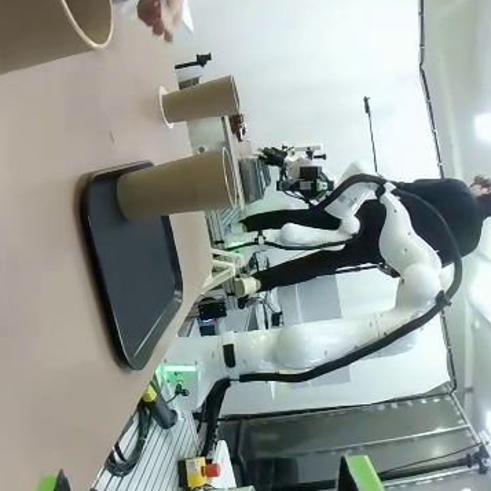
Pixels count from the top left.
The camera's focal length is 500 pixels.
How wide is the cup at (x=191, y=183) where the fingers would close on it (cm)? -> About 6.9 cm.
